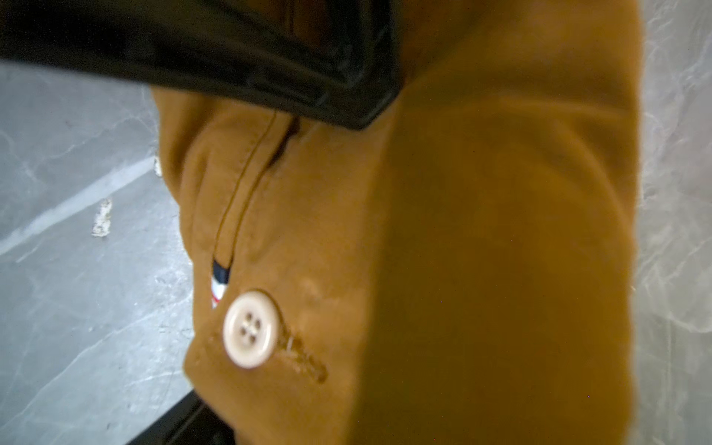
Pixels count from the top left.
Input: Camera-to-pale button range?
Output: 0.066 m
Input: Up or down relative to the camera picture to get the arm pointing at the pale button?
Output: Up
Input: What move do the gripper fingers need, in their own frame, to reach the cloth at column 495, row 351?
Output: 0.037 m to the right, 0.027 m up, 0.014 m back
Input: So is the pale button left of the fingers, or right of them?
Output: Left
